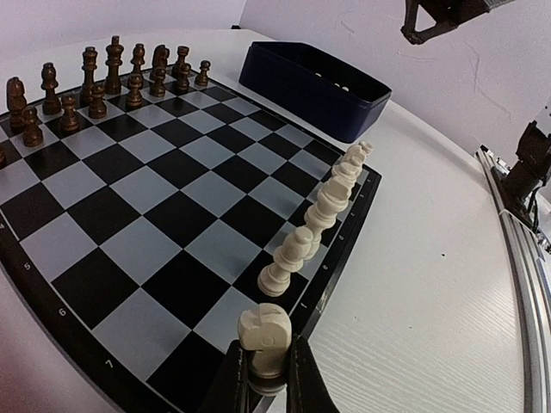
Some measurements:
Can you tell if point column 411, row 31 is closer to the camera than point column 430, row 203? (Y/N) Y.
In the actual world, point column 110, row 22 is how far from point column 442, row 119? 76.0 centimeters
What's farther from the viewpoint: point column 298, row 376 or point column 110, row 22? Looks like point column 110, row 22.
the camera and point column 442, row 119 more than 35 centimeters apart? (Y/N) Y.
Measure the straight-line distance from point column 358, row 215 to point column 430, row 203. Just about 15.6 centimeters.
